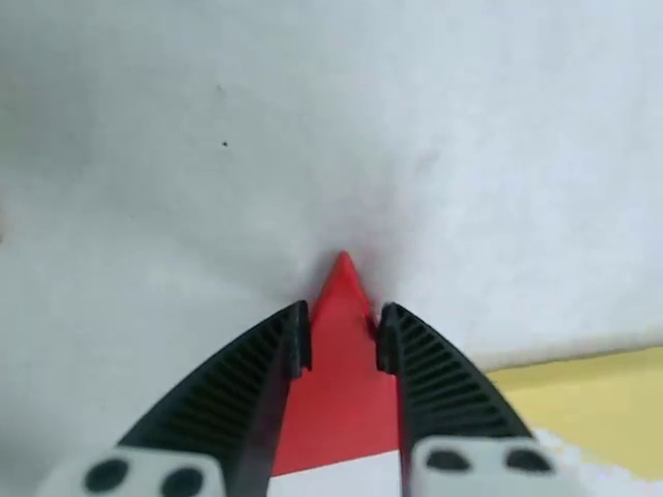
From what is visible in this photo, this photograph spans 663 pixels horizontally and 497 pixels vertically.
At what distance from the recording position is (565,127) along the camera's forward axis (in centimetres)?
10.2

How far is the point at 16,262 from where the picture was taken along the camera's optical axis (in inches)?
5.13

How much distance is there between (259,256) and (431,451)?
6.6 centimetres

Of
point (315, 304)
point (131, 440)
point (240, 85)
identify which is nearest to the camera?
point (131, 440)

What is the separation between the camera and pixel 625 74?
0.095 meters

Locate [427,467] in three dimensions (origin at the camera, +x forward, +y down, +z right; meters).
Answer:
(0.074, 0.035, 0.016)

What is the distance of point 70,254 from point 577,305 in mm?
136

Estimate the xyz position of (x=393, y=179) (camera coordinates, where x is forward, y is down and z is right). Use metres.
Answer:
(0.110, -0.014, 0.016)

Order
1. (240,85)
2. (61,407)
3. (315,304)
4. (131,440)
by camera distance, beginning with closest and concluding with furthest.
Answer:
1. (131,440)
2. (240,85)
3. (315,304)
4. (61,407)

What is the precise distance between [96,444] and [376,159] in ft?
0.469

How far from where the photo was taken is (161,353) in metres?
0.144

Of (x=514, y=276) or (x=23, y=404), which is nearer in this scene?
(x=514, y=276)

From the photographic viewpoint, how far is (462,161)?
107mm

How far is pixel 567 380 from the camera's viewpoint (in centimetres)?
13.4

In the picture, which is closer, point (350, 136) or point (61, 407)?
point (350, 136)

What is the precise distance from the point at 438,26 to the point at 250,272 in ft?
0.243

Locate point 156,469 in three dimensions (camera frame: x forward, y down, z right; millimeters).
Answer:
(74, 36, -26)

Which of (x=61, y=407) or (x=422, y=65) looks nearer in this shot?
(x=422, y=65)

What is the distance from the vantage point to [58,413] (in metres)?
0.161

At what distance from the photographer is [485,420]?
0.086m

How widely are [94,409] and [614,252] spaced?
163 mm

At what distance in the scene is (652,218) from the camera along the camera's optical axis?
0.111 m
